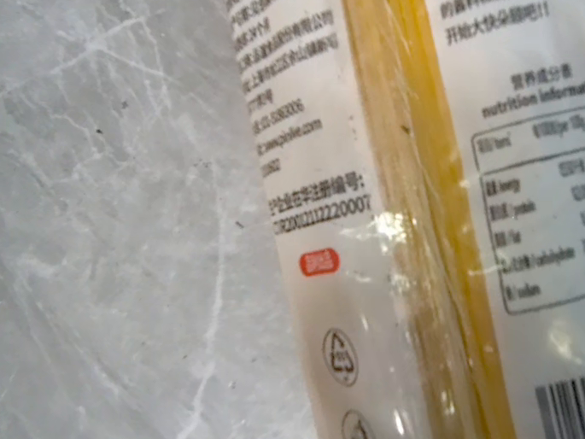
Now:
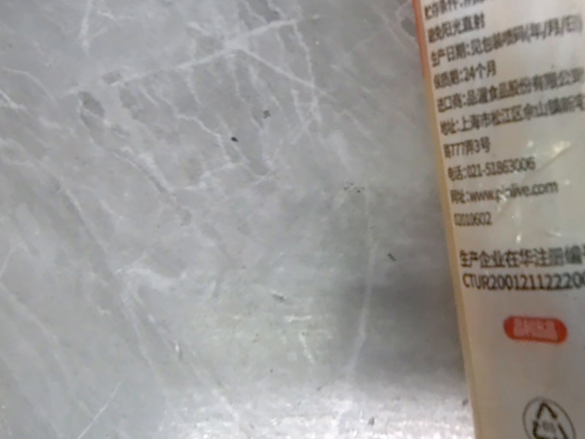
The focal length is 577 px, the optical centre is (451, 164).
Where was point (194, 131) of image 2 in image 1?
[65, 128]
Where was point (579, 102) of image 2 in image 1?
[330, 41]
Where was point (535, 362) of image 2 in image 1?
[324, 294]
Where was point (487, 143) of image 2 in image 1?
[270, 94]
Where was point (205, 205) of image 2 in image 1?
[78, 194]
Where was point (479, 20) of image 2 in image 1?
out of view
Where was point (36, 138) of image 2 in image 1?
out of view
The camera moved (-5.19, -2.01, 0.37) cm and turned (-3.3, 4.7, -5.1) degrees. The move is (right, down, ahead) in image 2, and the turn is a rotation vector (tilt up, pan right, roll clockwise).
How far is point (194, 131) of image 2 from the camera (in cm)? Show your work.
In image 1: (65, 128)
Lens distortion: small
With the camera's turn undone = (65, 128) rotated by (3.3, -4.7, 5.1) degrees = (-4, 52)
Disparity in x = -4 - 194 = -198 px
Pixels from centre = -4 - 451 = -455 px
Depth = (focal length · move right - pixels from centre · move ahead) / disparity = (577 · (-5.19) - (-455) · 0.37) / (-198) = (-2994.63 - (-168.35)) / (-198) = -2826.28 / (-198) = 14.3 cm
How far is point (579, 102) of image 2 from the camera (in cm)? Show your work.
In image 1: (330, 41)
Lens distortion: small, but non-square pixels can throw off triangulation
Estimated depth ≈ 10.2 cm
